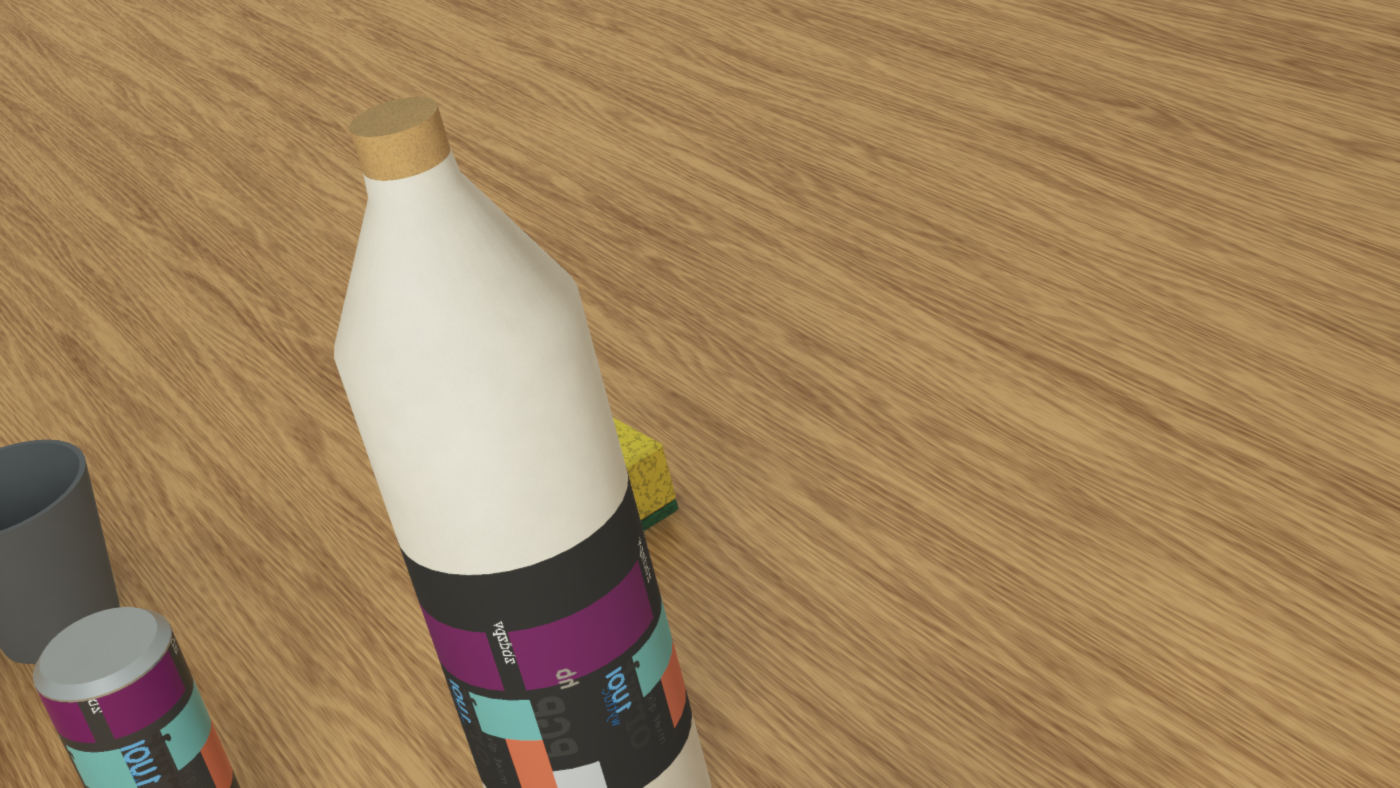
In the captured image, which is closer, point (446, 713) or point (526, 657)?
point (526, 657)

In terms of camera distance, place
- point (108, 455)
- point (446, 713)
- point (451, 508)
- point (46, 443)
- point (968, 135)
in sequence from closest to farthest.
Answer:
1. point (451, 508)
2. point (446, 713)
3. point (46, 443)
4. point (108, 455)
5. point (968, 135)

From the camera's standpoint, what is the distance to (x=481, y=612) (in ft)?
2.320

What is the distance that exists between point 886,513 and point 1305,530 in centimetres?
19.2

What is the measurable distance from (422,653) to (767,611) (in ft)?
0.536

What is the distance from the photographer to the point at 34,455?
1.004 metres

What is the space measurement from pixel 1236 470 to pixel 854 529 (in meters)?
0.178

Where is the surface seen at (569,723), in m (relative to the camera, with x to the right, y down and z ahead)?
(-0.048, 0.121, 0.733)

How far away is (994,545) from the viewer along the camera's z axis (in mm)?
908

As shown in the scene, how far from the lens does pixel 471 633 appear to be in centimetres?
71.5

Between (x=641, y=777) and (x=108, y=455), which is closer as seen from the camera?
(x=641, y=777)

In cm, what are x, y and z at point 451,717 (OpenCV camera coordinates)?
(-11.0, 14.3, 88.3)

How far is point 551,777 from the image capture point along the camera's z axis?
74.6 centimetres

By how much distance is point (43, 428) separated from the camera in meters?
1.196

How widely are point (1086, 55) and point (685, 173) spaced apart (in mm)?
285

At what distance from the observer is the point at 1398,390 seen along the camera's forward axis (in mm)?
947

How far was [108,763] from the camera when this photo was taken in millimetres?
742
